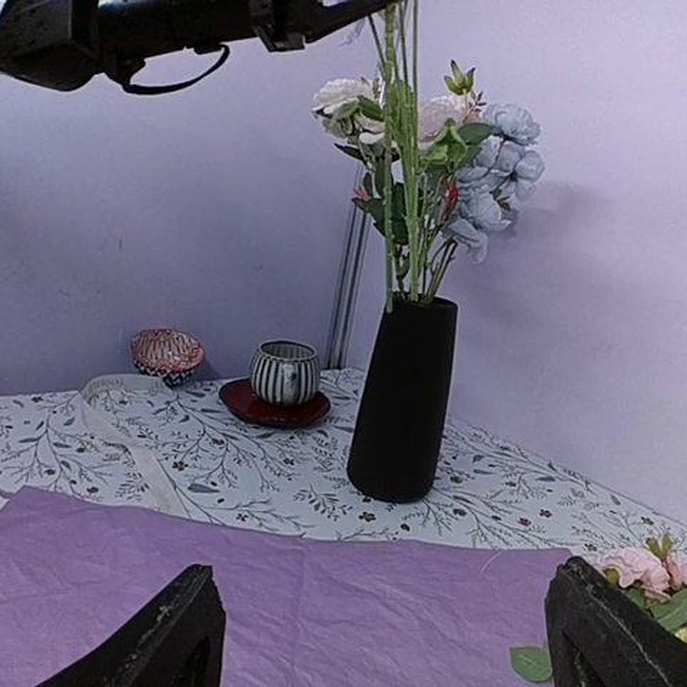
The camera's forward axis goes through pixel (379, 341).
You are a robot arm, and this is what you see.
hey, could you tell me where the black vase is compared to the gripper's fingertips? i'd like x, y, z in cm, with the camera's axes being x right, y down, z forward. -> [1.5, 6.5, 39.1]
